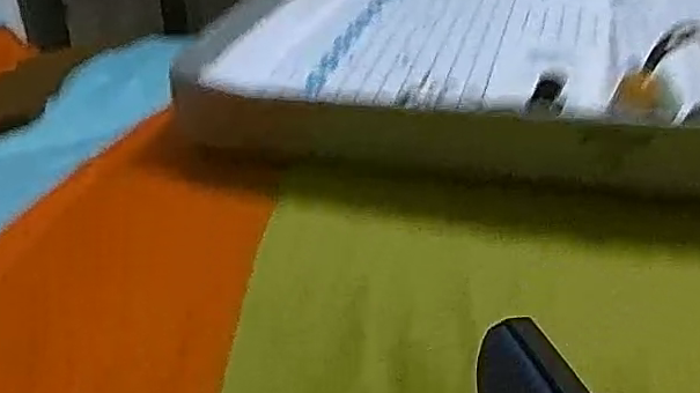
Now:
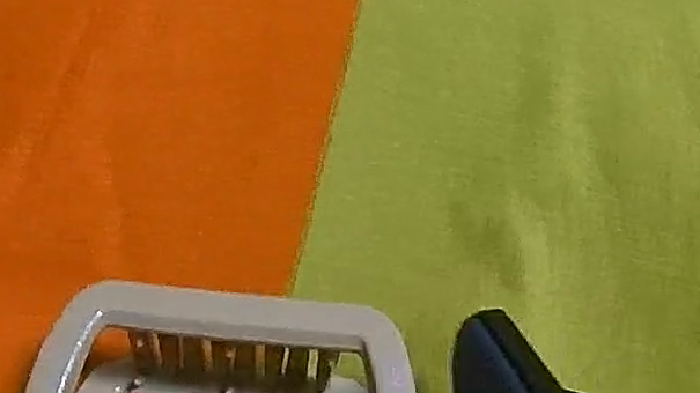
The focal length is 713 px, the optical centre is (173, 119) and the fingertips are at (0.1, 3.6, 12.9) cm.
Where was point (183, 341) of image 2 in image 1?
out of view
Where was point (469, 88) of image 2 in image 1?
[313, 341]
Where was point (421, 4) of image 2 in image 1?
[288, 286]
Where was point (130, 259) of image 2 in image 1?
out of view
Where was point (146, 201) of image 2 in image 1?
out of view
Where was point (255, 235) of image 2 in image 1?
out of view
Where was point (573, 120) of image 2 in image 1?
[376, 358]
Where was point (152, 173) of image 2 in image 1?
out of view
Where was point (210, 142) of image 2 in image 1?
[148, 385]
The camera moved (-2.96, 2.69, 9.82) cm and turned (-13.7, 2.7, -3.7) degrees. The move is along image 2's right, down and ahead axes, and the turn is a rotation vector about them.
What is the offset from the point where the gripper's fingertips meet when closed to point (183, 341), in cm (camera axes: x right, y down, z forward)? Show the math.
Match in image 1: out of view, so can't triangulate
Estimated depth ≈ 10.9 cm
Right of the camera = (x − centre x) × depth / focal length = (183 − 173) × 10.9 / 713 = 0.2 cm
Down from the camera = (y − centre y) × depth / focal length = (341 − 119) × 10.9 / 713 = 3.4 cm
Offset = (right, down, depth) − fingertips = (0.2, 3.4, 10.9) − (0.1, 3.6, 12.9) = (0.1, -0.2, -2.0) cm
If I closed now, would that point be between the fingertips? yes
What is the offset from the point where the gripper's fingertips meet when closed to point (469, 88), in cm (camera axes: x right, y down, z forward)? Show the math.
Match in image 1: (313, 341)
Lens distortion: significant, but it mostly cancels in the depth
Corrected for the turn = (313, 341) rotated by (13.7, -2.7, 3.7) degrees = (264, 170)
Shift in x = 264 − 469 = -205 px
Pixels from centre = 264 − 173 = 91 px
Depth = (focal length × move right − pixels from centre × move ahead) / shift = (713 × (-2.96) − 91 × 9.82) / (-205) = (-2110.48 − 893.62) / (-205) = -3004.1 / (-205) = 14.7 cm
Right of the camera ≈ 6.4 cm
Down from the camera ≈ -0.7 cm
Offset = (right, down, depth) − fingertips = (6.4, -0.7, 14.7) − (0.1, 3.6, 12.9) = (6.3, -4.3, 1.8) cm
If I closed now, would that point be between the fingertips? no
